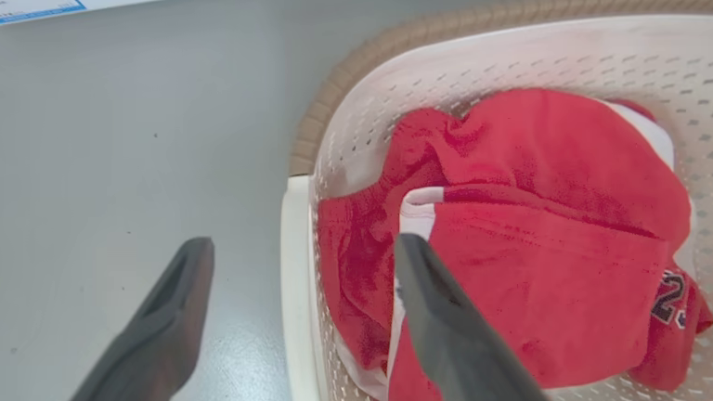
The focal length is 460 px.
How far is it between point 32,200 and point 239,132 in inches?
6.69

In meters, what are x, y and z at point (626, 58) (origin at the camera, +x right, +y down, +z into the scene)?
(0.140, -0.074, 0.246)

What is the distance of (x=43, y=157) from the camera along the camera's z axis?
0.330 meters

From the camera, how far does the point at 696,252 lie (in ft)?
1.051

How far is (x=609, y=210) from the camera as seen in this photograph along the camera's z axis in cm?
26.2

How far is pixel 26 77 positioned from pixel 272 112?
19.6 cm

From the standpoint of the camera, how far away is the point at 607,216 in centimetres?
26.1

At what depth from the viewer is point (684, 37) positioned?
0.757 ft

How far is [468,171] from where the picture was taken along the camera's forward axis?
247 mm

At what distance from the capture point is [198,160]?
0.341m

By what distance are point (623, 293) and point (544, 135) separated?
0.094 m

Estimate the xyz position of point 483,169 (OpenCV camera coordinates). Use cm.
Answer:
(6.7, -1.7, 24.9)

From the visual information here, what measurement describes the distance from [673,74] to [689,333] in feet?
0.503

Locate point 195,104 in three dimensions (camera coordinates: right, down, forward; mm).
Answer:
(-124, -74, 339)

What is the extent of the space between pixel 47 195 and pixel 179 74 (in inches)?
5.48

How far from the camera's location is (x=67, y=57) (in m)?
0.329

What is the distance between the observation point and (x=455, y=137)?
251 millimetres

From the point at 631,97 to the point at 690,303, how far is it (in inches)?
5.08
